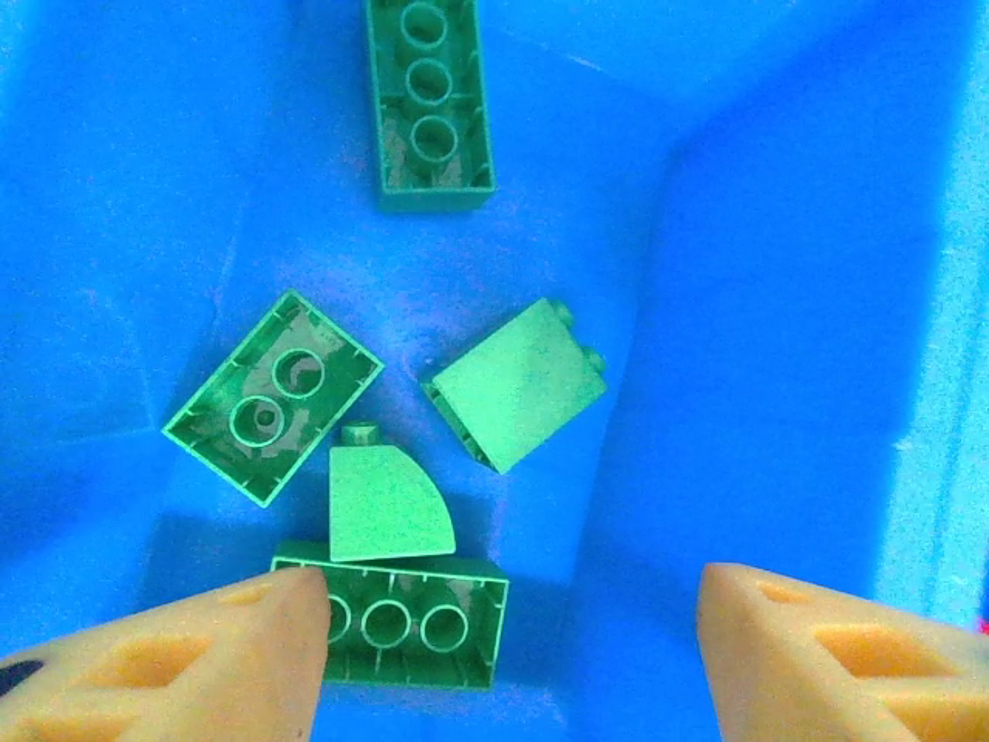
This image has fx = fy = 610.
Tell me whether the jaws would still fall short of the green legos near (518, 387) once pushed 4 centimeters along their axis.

yep

